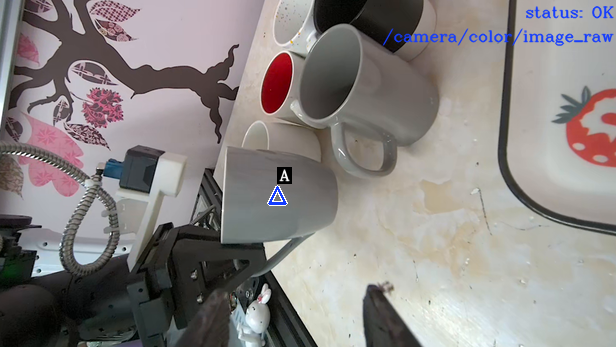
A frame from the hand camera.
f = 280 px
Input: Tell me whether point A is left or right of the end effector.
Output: left
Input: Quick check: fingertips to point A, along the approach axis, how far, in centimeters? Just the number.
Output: 13.3
